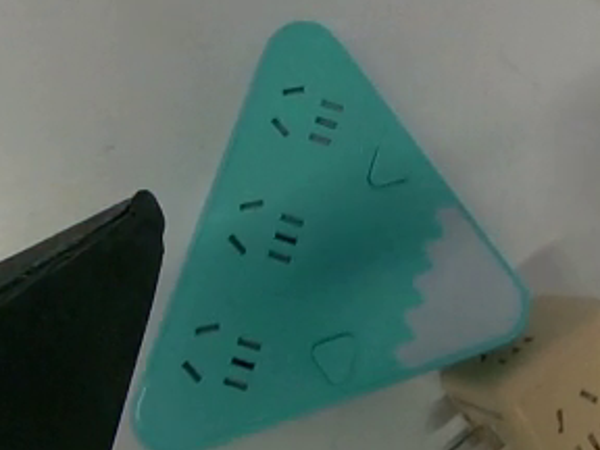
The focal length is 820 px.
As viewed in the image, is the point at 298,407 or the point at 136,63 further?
the point at 136,63

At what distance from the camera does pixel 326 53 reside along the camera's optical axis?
0.283m

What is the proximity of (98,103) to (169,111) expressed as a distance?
24mm

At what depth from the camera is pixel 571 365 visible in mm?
274

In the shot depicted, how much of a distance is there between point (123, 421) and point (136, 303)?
0.160m

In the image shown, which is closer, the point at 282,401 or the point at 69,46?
the point at 282,401

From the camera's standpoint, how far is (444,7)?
0.330 metres

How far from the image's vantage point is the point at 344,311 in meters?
0.274

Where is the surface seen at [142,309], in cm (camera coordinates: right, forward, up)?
(-2.7, 15.0, -1.4)

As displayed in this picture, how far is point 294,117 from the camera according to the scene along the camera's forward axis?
28.0 centimetres

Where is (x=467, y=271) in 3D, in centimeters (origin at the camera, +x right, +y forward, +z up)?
(5.7, 27.7, -1.6)

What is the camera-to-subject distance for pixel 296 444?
12.15 inches

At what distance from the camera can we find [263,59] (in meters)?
0.282

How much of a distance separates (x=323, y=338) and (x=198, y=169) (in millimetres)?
79

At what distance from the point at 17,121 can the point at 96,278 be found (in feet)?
0.593

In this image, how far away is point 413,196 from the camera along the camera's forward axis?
279mm

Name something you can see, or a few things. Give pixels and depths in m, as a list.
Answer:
- teal strip (309, 246): 0.276 m
- orange cube (580, 423): 0.273 m

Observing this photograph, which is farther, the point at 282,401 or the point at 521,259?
the point at 521,259
